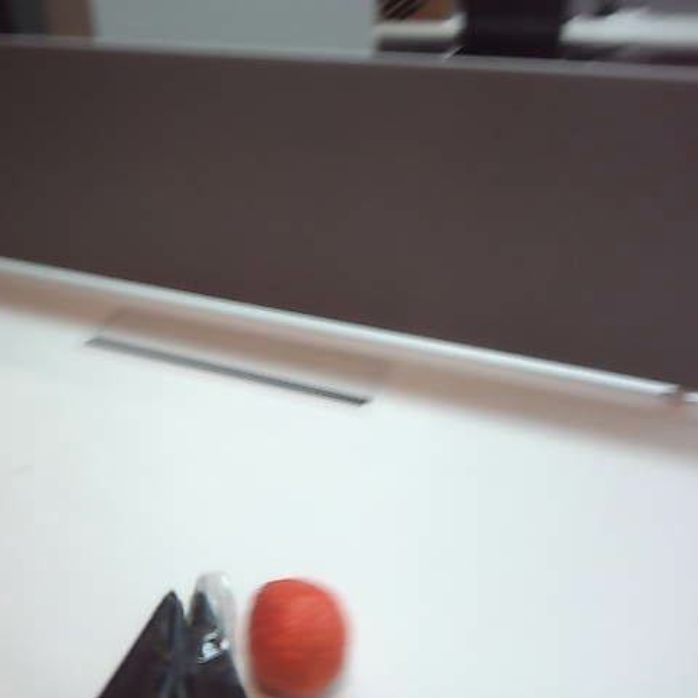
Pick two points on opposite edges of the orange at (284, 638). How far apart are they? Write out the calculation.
Real size ≈ 6.5 cm
Edge pixels: (249, 638), (345, 638)
Apparent size = 345 − 249 = 96 px
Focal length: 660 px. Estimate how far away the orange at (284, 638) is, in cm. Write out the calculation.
Depth = focal length × real size ÷ apparent size = 660 × 6.5 ÷ 96 = 44.7 cm
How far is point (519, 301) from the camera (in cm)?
72.1
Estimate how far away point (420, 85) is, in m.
0.629
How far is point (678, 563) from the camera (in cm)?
55.7
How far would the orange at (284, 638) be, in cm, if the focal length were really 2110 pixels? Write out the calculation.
Depth = focal length × real size ÷ apparent size = 2110 × 6.5 ÷ 96 = 142.9 cm
